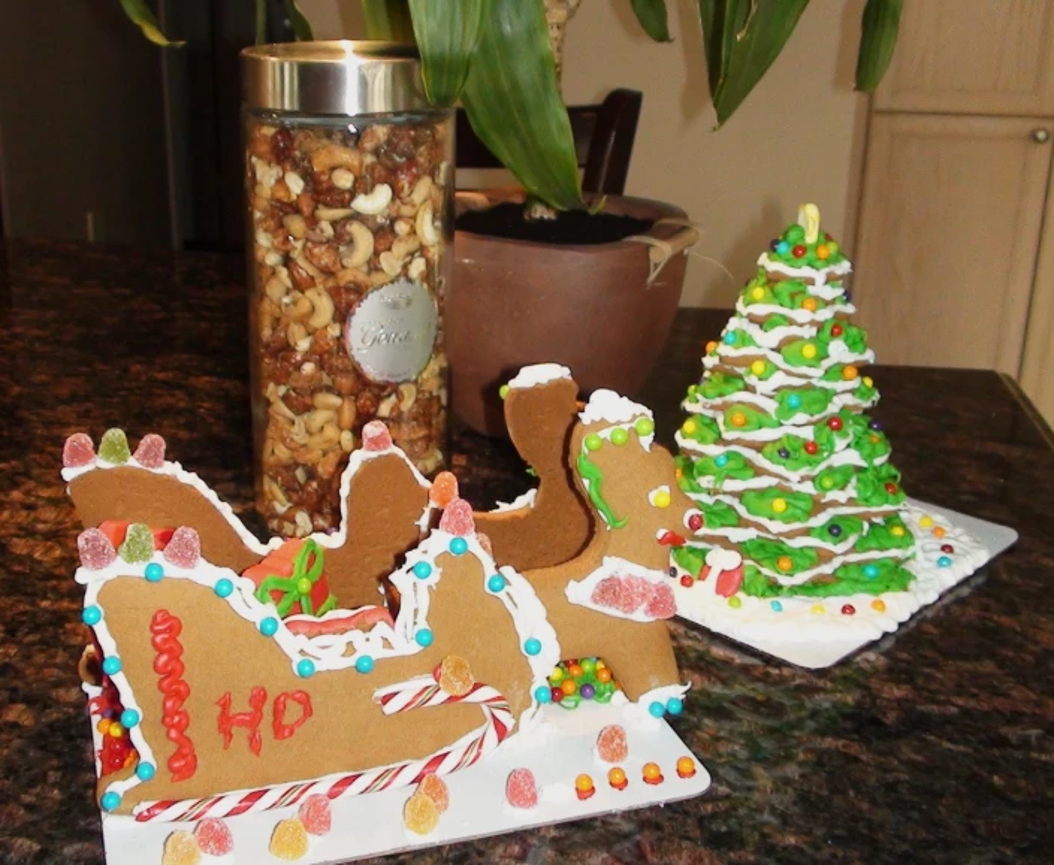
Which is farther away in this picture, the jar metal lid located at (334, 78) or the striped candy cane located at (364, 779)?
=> Of the pair the jar metal lid located at (334, 78) and the striped candy cane located at (364, 779), the one farther out is the jar metal lid.
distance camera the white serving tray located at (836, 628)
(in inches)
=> In this image, the depth of the white serving tray located at (836, 628) is roughly 37.2 in.
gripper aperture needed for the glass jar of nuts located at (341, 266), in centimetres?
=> To grasp the glass jar of nuts located at (341, 266), the gripper must open about 10.2 cm.
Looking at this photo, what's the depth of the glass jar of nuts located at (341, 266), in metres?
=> The glass jar of nuts located at (341, 266) lies at roughly 0.967 m from the camera.
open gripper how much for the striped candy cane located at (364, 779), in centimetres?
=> From the image, the width of the striped candy cane located at (364, 779) is estimated at 4.2 cm.
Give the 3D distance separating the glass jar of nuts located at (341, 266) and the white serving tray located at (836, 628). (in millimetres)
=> Measured in 3D, the distance from the glass jar of nuts located at (341, 266) to the white serving tray located at (836, 628) is 309 mm.
